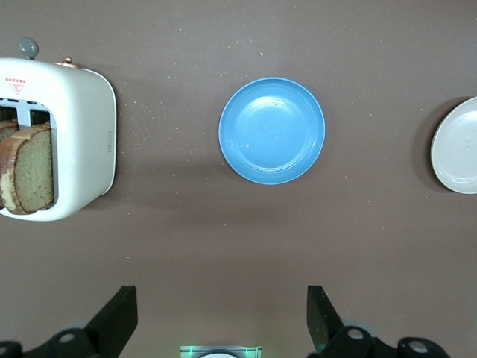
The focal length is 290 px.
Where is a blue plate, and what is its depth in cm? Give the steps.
Location: (272, 121)
Edge pixels: (271, 77), (271, 184)
Span in pixels = 184 - 77 = 107 px
Real span ≈ 19.8 cm
Depth = focal length × real span / span in pixels = 290 × 19.8 / 107 = 53.7 cm
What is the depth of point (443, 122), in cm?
55.7
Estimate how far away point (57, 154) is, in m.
0.39
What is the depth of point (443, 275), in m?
0.67
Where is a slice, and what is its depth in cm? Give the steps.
Location: (25, 152)
Edge pixels: (23, 129), (27, 213)
Span in pixels = √((27 - 23)² + (213 - 129)²) = 84 px
Real span ≈ 10.5 cm
Depth = focal length × real span / span in pixels = 290 × 10.5 / 84 = 36.2 cm
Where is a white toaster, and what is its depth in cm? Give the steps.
Location: (67, 95)
Edge pixels: (58, 63), (58, 218)
Span in pixels = 218 - 63 = 155 px
Real span ≈ 21.8 cm
Depth = focal length × real span / span in pixels = 290 × 21.8 / 155 = 40.8 cm
